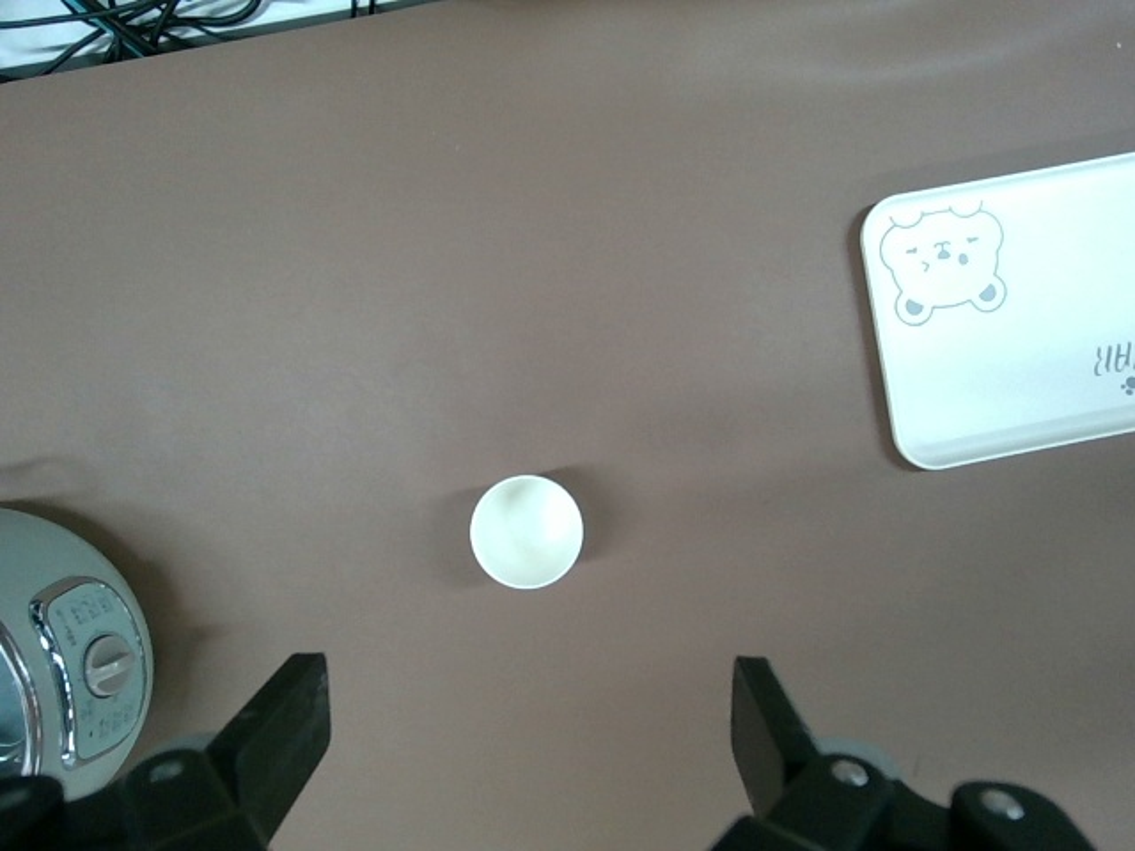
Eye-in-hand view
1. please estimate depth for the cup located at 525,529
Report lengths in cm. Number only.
54.4
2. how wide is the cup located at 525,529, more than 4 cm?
Yes
